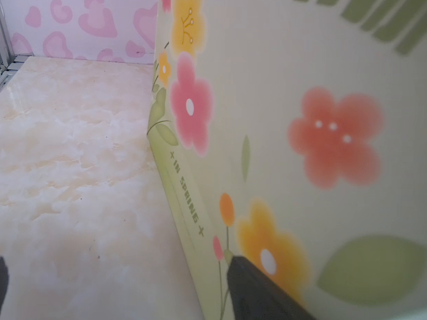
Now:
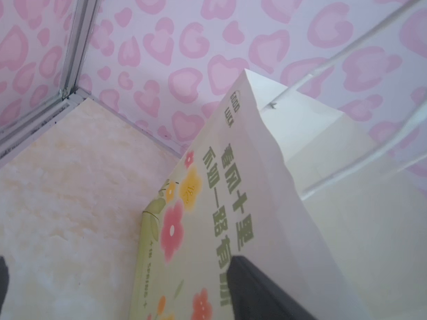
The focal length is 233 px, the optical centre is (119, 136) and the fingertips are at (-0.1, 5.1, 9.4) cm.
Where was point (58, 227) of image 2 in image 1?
[41, 203]
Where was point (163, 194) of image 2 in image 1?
[158, 84]
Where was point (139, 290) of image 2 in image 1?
[183, 219]
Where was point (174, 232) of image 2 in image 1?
[195, 103]
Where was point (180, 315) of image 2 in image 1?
[278, 186]
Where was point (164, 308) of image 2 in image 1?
[234, 209]
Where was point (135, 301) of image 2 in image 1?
[185, 236]
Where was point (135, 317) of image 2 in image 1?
[194, 257]
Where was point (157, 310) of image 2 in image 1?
[224, 221]
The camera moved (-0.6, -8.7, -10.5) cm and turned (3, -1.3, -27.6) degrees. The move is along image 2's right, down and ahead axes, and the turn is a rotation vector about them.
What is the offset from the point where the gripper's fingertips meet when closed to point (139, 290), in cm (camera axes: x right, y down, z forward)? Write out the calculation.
Match in image 1: (183, 219)
Lens distortion: small, but non-square pixels can throw off triangulation
Depth ≈ 28.3 cm
Right of the camera ≈ 2.5 cm
Down from the camera ≈ 17.6 cm
From the fingertips = (right, down, depth) - fingertips = (2.5, 17.6, 28.3) - (-0.1, 5.1, 9.4) = (2.6, 12.5, 18.9) cm
Is that point where the fingertips would close? no
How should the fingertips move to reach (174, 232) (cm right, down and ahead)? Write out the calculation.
Match in image 1: (195, 103)
Lens distortion: small, but non-square pixels can throw off triangulation
Depth ≈ 24.8 cm
Right of the camera ≈ 6.0 cm
Down from the camera ≈ 9.6 cm
From the fingertips = (right, down, depth) - fingertips = (6.0, 9.6, 24.8) - (-0.1, 5.1, 9.4) = (6.1, 4.5, 15.4) cm
Is that point where the fingertips would close? no
